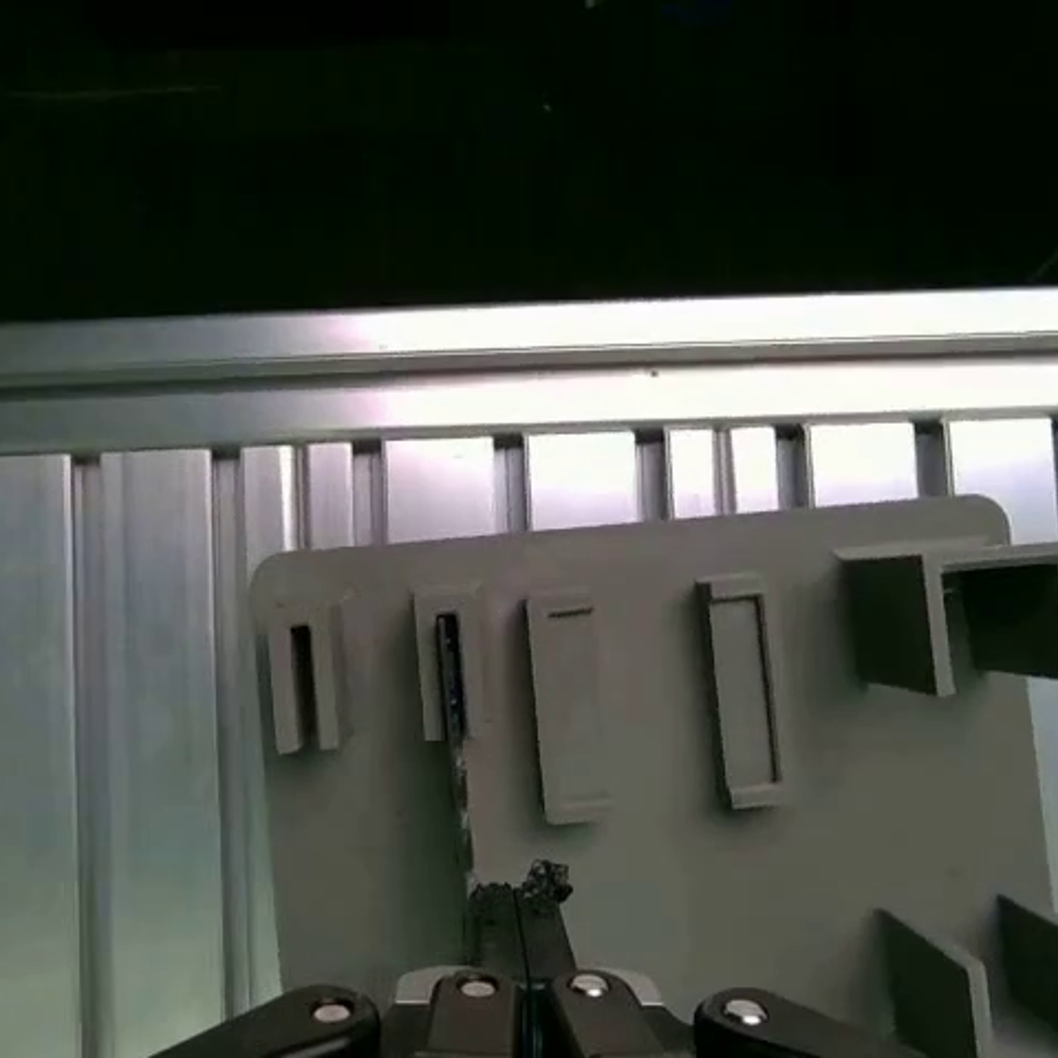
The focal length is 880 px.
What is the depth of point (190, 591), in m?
0.241
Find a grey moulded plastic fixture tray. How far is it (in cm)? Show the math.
Location: (754, 717)
Opposite edges: (271, 836), (1036, 777)
Span in pixels = √((1036 − 271)² + (836 − 777)²) = 767 px
True span ≈ 20.7 cm
Distance = focal length × true span ÷ span in pixels = 880 × 20.7 ÷ 767 = 23.7 cm
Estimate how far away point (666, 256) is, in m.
0.939
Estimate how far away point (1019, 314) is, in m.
0.245
